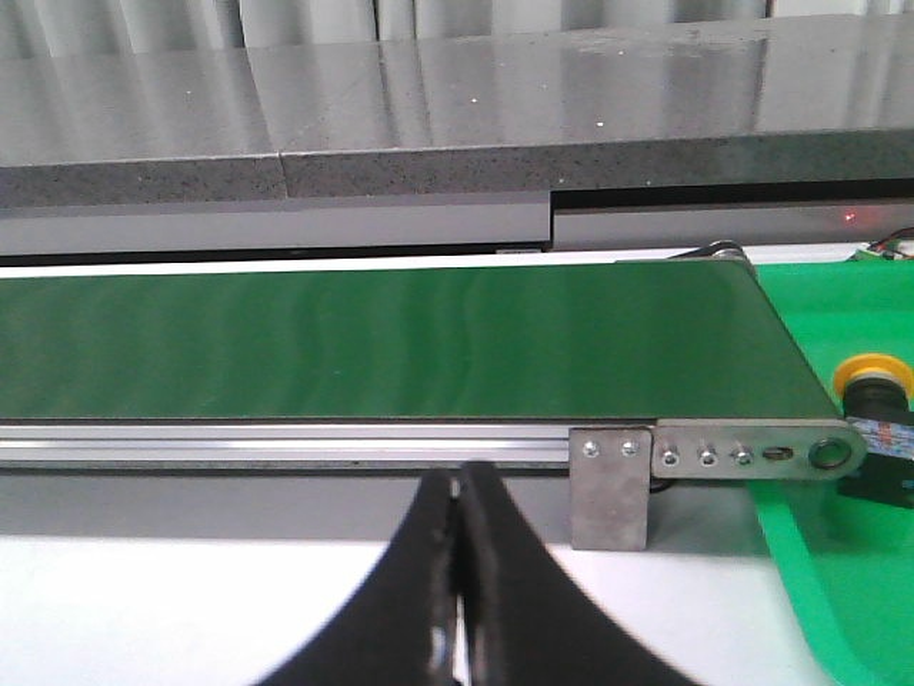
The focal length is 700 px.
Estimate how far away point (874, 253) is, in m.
0.535
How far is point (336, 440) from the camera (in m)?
0.311
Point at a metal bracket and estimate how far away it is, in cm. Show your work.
Position in the image: (607, 458)
Endpoints: (571, 488), (649, 488)
Span in the image = 649 - 571 = 78 px
True span ≈ 3.3 cm
Depth = focal length × true span / span in the image = 700 × 3.3 / 78 = 29.6 cm
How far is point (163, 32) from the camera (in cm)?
120.6
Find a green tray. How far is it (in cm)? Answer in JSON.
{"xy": [843, 550], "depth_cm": 31.3}
